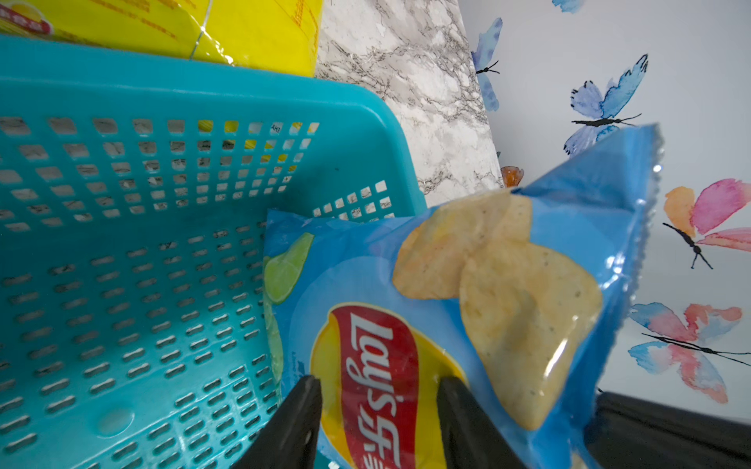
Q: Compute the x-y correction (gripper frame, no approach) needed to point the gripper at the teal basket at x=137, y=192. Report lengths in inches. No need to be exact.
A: left 5 inches and up 2 inches
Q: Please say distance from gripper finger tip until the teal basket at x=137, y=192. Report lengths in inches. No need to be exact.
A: 6 inches
